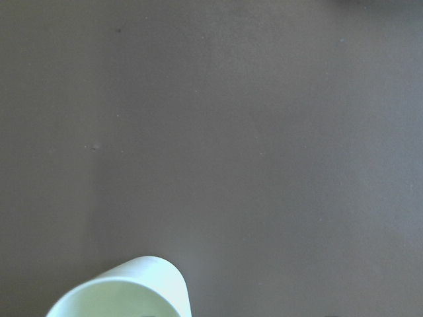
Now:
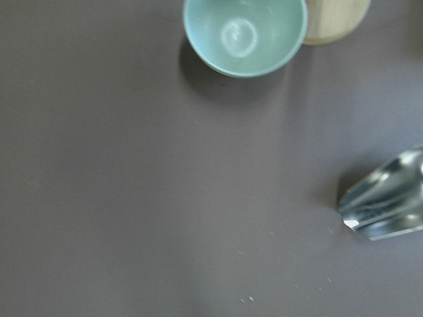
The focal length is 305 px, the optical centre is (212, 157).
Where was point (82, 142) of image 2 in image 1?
[168, 78]
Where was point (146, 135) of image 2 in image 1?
[266, 65]
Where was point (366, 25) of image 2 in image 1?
out of view
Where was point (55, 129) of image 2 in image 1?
[126, 61]
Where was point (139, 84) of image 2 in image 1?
out of view
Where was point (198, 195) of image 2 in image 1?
[354, 157]
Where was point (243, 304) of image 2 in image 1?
out of view
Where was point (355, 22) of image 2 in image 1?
out of view
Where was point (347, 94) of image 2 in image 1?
out of view
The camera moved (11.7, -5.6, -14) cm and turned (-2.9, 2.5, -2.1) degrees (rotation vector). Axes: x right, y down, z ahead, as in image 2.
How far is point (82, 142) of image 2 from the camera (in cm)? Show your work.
Match in image 1: (168, 78)
Lens distortion: small
With the camera's turn undone = (168, 78) rotated by (2.9, -2.5, 2.1) degrees = (157, 59)
Shift in y = 59 - 142 = -83 px
Pixels from centre = 59 - 157 = -98 px
Depth = (focal length * move down - pixels from centre * move ahead) / shift = (305 * (-5.6) - (-98) * (-14)) / (-83) = (-1708 - 1372) / (-83) = -3080 / (-83) = 37.1 cm
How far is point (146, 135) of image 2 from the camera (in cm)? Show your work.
Match in image 1: (266, 65)
Lens distortion: small
With the camera's turn undone = (266, 65) rotated by (2.9, -2.5, 2.1) degrees = (257, 50)
Shift in x = 257 - 146 = 111 px
Pixels from centre = 257 - 212 = 45 px
Depth = (focal length * move right - pixels from centre * move ahead) / shift = (305 * 11.7 - 45 * (-14)) / 111 = (3568.5 - (-630)) / 111 = 4198.5 / 111 = 37.8 cm
